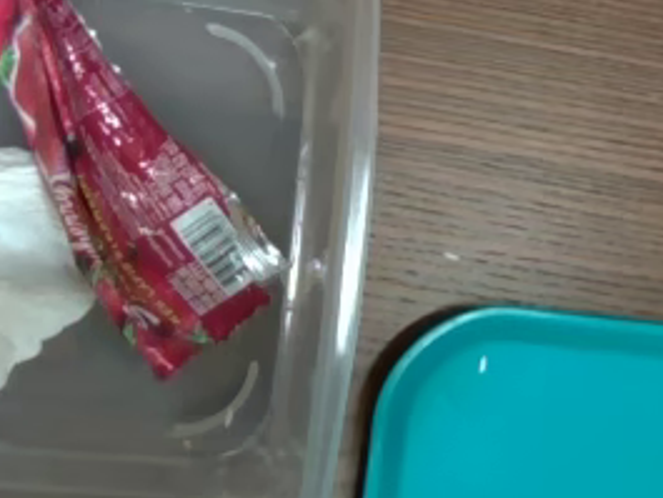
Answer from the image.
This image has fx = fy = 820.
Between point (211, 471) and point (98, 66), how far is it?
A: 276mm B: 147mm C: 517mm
B: 147mm
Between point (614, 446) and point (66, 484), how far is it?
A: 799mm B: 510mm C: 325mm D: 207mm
D: 207mm
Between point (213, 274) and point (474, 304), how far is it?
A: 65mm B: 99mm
B: 99mm
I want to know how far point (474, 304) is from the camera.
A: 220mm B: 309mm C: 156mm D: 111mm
B: 309mm
